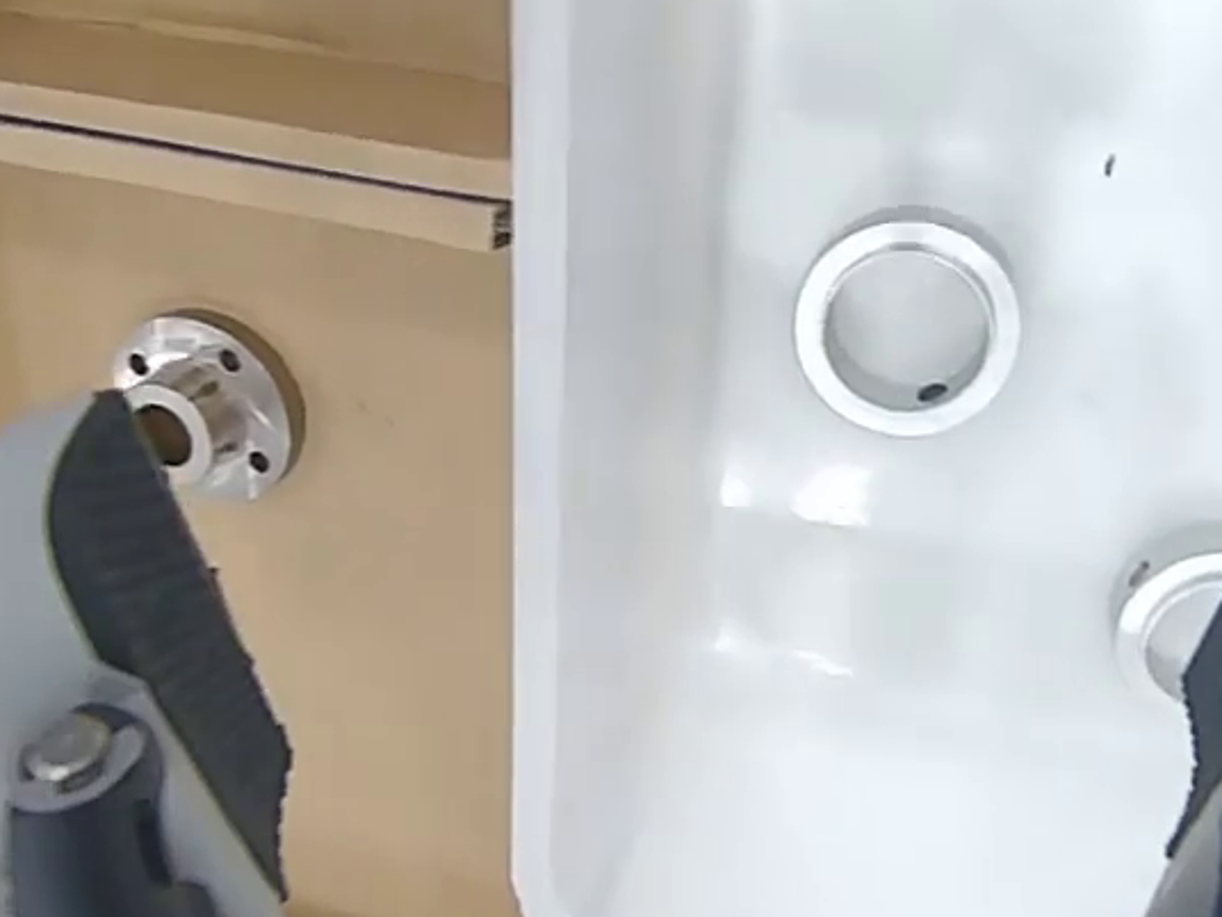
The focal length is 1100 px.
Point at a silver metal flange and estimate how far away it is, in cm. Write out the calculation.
Pixel: (213, 404)
Edge pixels: (159, 315), (267, 492)
Size in pixels = √((267 − 159)² + (492 − 315)²) = 207 px
Physical size ≈ 5.6 cm
Distance from the camera = focal length × physical size / size in pixels = 1100 × 5.6 / 207 = 29.8 cm
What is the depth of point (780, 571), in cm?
28.6
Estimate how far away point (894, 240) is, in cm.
23.5
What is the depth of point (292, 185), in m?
0.20
